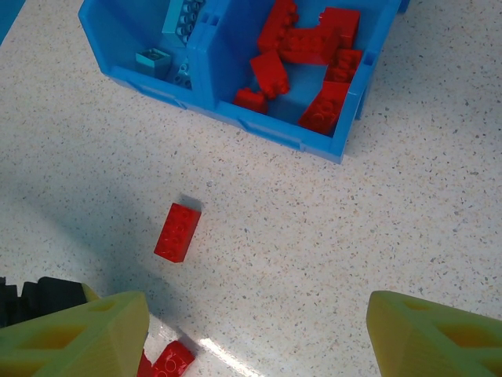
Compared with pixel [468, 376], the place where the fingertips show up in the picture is higher.
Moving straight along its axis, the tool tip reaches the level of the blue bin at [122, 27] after 13.5 inches.
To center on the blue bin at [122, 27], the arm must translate left.
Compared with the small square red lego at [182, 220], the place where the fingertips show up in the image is lower.
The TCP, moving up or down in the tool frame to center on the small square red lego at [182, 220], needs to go 4.5 inches down.
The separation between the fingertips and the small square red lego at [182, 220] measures 10.8 inches.
